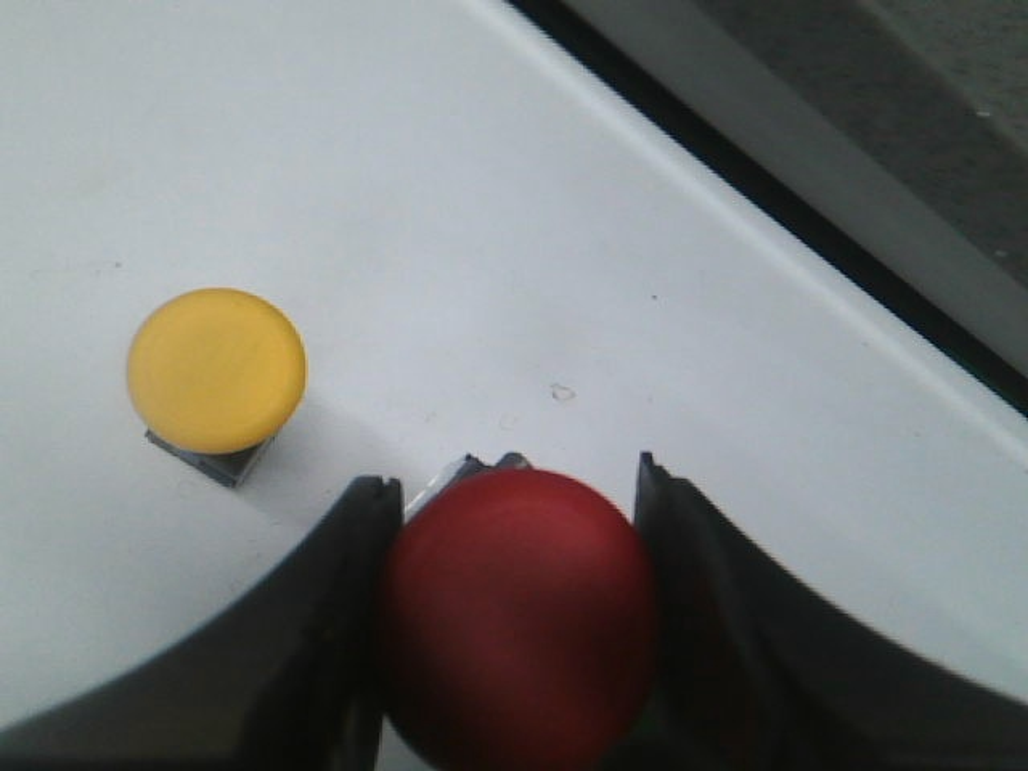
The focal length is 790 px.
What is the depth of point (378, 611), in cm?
9.5
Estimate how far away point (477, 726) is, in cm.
9.8
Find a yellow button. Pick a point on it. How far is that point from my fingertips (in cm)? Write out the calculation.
Where the fingertips would meet: at (512, 578), depth ≈ 11.6 cm
Yellow button: at (216, 360), depth ≈ 17.9 cm
Ahead = object depth − fingertip depth = 17.9 − 11.6 = 6.3 cm
Right of the fingertips ≈ -6.7 cm
Down from the fingertips ≈ -3.1 cm
Total distance = √(ahead² + right² + down²) = √(6.3² + (-6.7)² + (-3.1)²) = 9.7 cm
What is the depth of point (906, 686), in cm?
6.2
